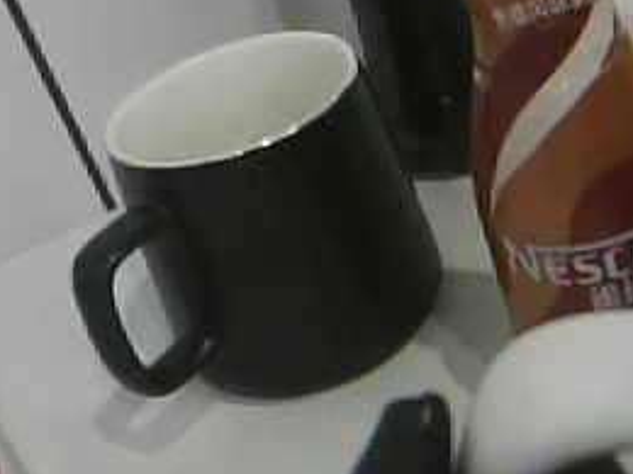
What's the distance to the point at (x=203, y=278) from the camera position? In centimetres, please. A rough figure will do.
roughly 36 cm
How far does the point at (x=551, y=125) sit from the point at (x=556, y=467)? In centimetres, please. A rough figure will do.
roughly 19 cm
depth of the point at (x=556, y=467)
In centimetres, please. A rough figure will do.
roughly 10 cm
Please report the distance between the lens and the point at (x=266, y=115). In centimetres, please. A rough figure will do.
roughly 39 cm
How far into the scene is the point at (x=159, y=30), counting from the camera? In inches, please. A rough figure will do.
roughly 20 in
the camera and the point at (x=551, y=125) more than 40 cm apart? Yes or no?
no
